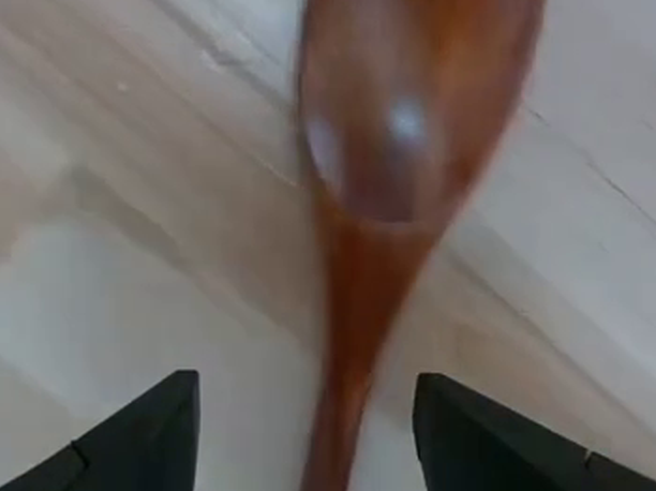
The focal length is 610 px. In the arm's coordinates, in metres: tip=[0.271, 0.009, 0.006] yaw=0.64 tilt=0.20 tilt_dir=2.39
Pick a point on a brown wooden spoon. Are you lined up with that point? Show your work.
Brown wooden spoon: at (411, 85)
Where the gripper would land: (306, 365)
Offset right in the picture ≈ 0.019 m
Offset up in the picture ≈ 0.056 m
Picture right, in the arm's axes = (cos(yaw), sin(yaw)) = (cos(0.64), sin(0.64)) = (0.802, 0.597)
Picture up, in the arm's axes = (-sin(yaw), cos(yaw)) = (-0.597, 0.802)
Move = offset right * picture right + offset up * picture up = 0.019 * (0.802, 0.597) + 0.056 * (-0.597, 0.802) = (-0.018, 0.056) m
New position = tip + move = (0.271, 0.009) + (-0.018, 0.056) = (0.253, 0.065) m
Distance to move = sqrt((-0.018)^2 + 0.056^2) = 0.059 m
Lined up (within 0.02 m)? 0.059 >= 0.02, so no
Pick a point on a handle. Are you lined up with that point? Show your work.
Handle: at (323, 469)
Where the gripper would land: (306, 365)
Offset right in the picture ≈ 0.004 m
Offset up in the picture ≈ -0.023 m
Picture right, in the arm's axes = (cos(yaw), sin(yaw)) = (cos(0.64), sin(0.64)) = (0.802, 0.597)
Picture up, in the arm's axes = (-sin(yaw), cos(yaw)) = (-0.597, 0.802)
Move = offset right * picture right + offset up * picture up = 0.004 * (0.802, 0.597) + (-0.023) * (-0.597, 0.802) = (0.017, -0.016) m
New position = tip + move = (0.271, 0.009) + (0.017, -0.016) = (0.288, -0.007) m
Distance to move = sqrt(0.017^2 + (-0.016)^2) = 0.023 m
Lined up (within 0.02 m)? 0.023 >= 0.02, so no
